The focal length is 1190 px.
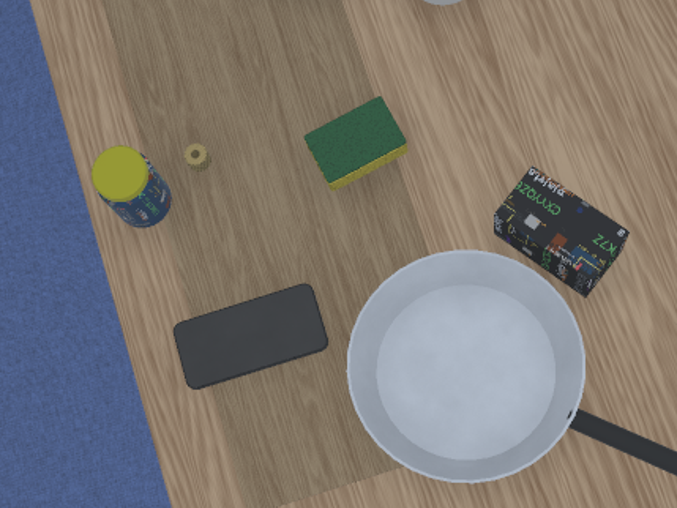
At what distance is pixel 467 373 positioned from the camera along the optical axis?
1.243m

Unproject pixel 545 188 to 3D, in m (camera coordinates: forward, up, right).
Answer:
(1.217, 0.066, 0.209)

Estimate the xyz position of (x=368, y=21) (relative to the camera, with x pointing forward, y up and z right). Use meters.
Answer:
(1.371, 0.264, 0.034)

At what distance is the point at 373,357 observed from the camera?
1.252 m

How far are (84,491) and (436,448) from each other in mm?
1162

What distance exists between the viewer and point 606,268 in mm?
1245

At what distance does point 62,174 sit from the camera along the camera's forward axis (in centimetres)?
238.4

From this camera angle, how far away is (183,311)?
1.305 m

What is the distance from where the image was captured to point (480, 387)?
1.237 meters

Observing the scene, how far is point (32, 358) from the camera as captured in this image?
2287 mm

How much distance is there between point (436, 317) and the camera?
4.142 ft

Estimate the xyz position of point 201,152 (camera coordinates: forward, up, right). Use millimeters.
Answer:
(1326, 113, -152)

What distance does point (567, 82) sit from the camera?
1323 mm
